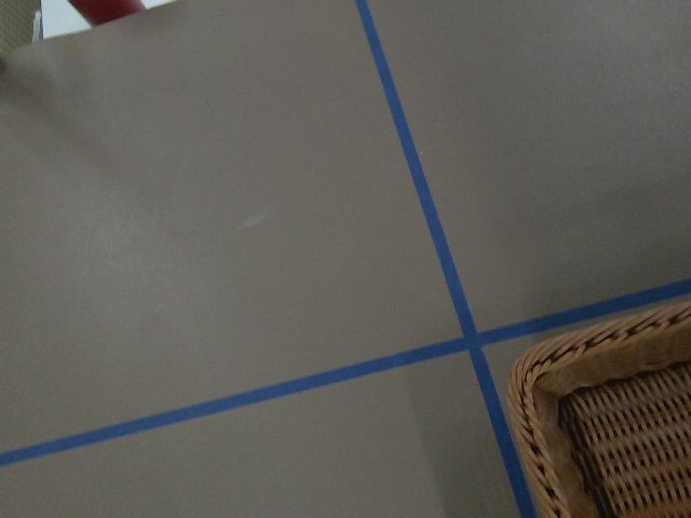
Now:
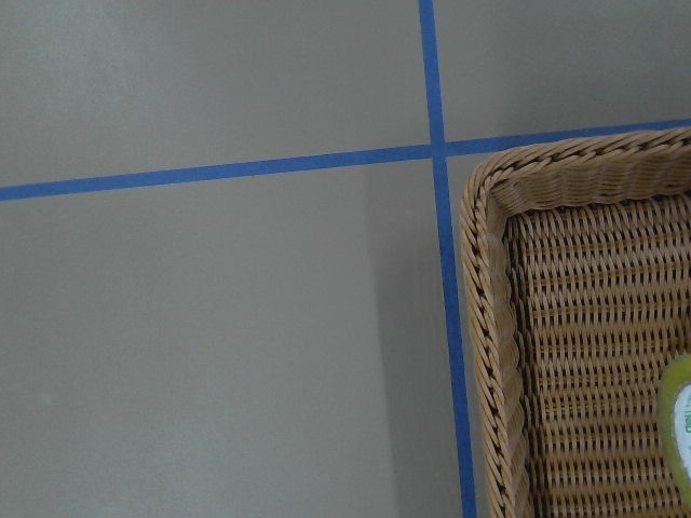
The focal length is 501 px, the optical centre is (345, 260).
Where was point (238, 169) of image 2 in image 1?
[285, 388]
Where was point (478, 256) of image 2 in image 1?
[539, 454]
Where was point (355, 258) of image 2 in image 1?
[413, 463]
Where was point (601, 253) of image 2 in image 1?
[666, 421]
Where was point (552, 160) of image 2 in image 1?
[587, 346]
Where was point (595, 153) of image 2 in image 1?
[628, 333]
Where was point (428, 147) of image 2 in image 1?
[462, 340]
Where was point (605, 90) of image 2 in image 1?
[618, 259]
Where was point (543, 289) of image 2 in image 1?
[616, 470]
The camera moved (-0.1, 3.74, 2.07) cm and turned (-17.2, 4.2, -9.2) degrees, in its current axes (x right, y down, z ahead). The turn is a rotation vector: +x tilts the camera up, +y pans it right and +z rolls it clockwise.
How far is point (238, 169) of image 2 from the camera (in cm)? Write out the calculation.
Same point in image 1: (285, 388)
Lens distortion: small
With the camera's turn undone = (285, 388) rotated by (17.2, -4.2, 9.2) degrees = (242, 222)
Parallax in y = 222 - 169 = 53 px
Pixels from centre = 222 - 260 = -38 px
Depth = (focal length * move down - pixels from centre * move ahead) / parallax = (501 * 3.74 - (-38) * 2.07) / 53 = (1873.74 - (-78.66)) / 53 = 1952.4 / 53 = 36.8 cm
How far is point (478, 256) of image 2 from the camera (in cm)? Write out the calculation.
Same point in image 1: (539, 454)
Lens distortion: small
With the camera's turn undone = (539, 454) rotated by (17.2, -4.2, 9.2) degrees = (467, 315)
Parallax in y = 315 - 256 = 59 px
Pixels from centre = 315 - 260 = 55 px
Depth = (focal length * move down - pixels from centre * move ahead) / parallax = (501 * 3.74 - 55 * 2.07) / 59 = (1873.74 - 113.85) / 59 = 1759.89 / 59 = 29.8 cm
